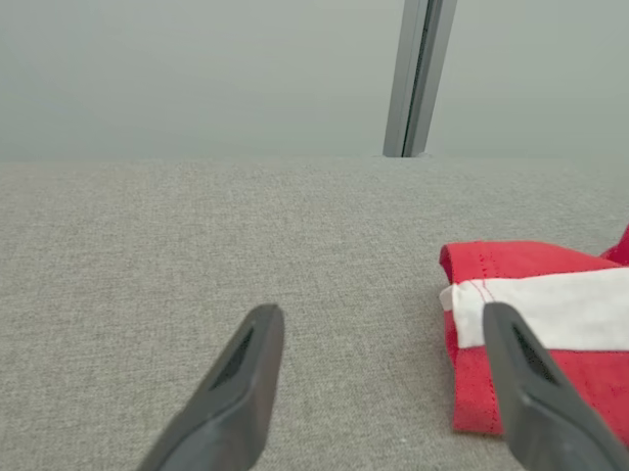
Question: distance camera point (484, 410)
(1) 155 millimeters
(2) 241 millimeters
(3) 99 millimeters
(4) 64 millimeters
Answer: 1

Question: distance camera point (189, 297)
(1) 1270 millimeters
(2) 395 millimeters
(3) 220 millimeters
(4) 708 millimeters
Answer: 3

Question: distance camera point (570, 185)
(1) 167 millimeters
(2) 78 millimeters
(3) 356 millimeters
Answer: 3

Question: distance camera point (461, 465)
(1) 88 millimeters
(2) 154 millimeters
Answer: 2

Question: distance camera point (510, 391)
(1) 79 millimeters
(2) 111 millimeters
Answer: 1

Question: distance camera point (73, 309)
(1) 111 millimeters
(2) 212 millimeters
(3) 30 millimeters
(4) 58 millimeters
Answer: 2

